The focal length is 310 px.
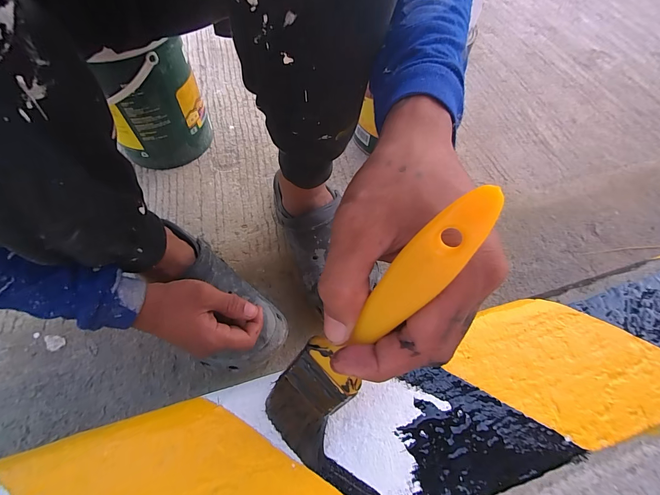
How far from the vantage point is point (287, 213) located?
0.46 metres

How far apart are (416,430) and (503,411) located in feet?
0.21

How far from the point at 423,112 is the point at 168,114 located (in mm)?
470

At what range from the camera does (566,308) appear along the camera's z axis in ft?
0.83

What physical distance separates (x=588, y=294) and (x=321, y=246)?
28.7 cm

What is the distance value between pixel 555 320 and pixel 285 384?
21.6 centimetres

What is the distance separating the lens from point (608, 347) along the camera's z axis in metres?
0.24

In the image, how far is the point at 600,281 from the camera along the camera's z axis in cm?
26.8

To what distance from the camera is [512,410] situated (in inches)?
8.46

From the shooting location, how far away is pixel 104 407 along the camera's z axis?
15.82 inches

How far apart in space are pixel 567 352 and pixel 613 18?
1179 millimetres

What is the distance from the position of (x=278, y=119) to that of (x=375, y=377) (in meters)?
0.25

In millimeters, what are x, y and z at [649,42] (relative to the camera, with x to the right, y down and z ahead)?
(866, -555, 849)

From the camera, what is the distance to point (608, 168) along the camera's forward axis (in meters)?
0.60

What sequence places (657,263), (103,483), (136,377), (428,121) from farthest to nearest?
(136,377), (657,263), (103,483), (428,121)

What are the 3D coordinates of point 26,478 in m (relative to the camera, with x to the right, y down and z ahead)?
(-0.186, 0.142, 0.192)

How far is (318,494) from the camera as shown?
7.50 inches

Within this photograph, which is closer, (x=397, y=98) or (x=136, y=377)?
(x=397, y=98)

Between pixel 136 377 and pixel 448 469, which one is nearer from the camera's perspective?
pixel 448 469

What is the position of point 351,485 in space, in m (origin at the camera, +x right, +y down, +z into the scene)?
(0.013, 0.147, 0.193)

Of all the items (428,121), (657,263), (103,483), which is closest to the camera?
(428,121)

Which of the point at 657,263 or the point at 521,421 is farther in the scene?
the point at 657,263

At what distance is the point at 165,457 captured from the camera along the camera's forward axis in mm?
197
